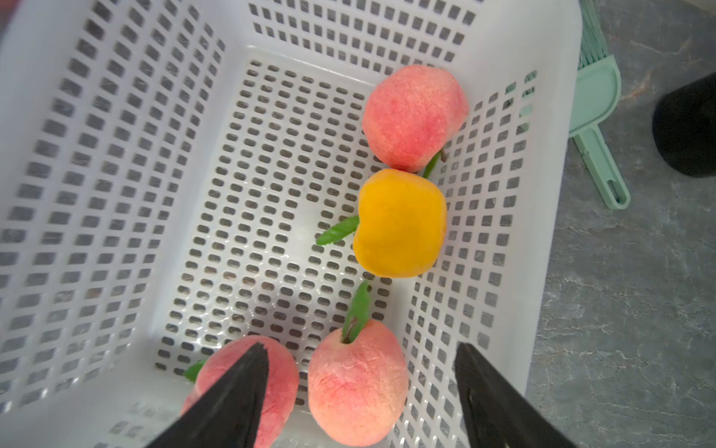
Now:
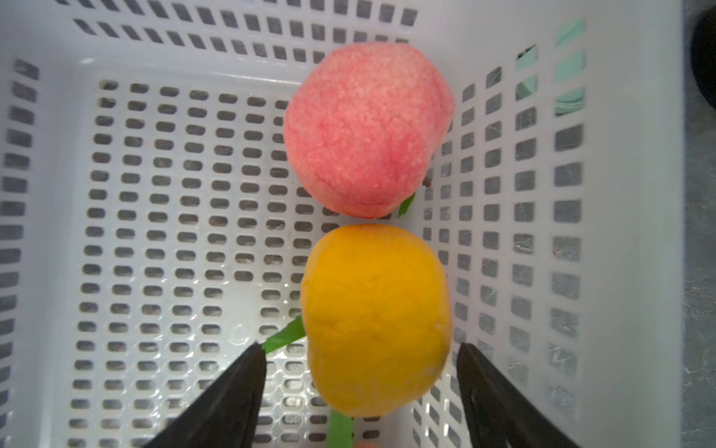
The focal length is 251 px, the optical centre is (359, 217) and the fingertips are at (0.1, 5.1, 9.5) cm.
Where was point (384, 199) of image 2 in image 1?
[418, 150]
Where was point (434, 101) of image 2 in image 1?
[456, 102]
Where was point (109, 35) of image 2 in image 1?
[269, 35]
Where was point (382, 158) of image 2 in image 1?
[422, 125]
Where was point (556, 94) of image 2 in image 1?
[521, 107]
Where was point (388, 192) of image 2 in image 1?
[422, 146]
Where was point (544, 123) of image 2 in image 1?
[513, 121]
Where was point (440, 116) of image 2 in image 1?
[458, 111]
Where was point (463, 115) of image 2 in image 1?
[473, 118]
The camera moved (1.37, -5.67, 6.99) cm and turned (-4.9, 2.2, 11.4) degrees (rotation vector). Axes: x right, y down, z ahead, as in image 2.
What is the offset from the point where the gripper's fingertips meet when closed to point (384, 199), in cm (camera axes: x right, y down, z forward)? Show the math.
Same point in image 1: (418, 150)
Lens distortion: small, but non-square pixels can throw off triangulation
Depth by eye: about 9.8 cm
Right of the camera = (x - centre x) * depth / focal length = (384 - 359) * 9.8 / 251 = 1.0 cm
Down from the camera = (y - centre y) * depth / focal length = (199 - 217) * 9.8 / 251 = -0.7 cm
From the fingertips = (right, down, depth) - fingertips = (1.0, -0.7, 9.8) - (0.1, 5.1, 9.5) = (0.9, -5.8, 0.3) cm
If I closed now, would that point be between the fingertips? no
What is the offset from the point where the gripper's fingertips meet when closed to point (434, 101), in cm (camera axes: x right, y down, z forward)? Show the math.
Same point in image 1: (456, 102)
Lens distortion: small, but non-square pixels can throw off triangulation
Depth by eye: about 9.5 cm
Right of the camera: about 2.8 cm
Down from the camera: about -4.1 cm
From the fingertips = (right, down, depth) - fingertips = (2.8, -4.1, 9.5) - (0.1, 5.1, 9.5) = (2.7, -9.2, 0.0) cm
If I closed now, would that point be between the fingertips? no
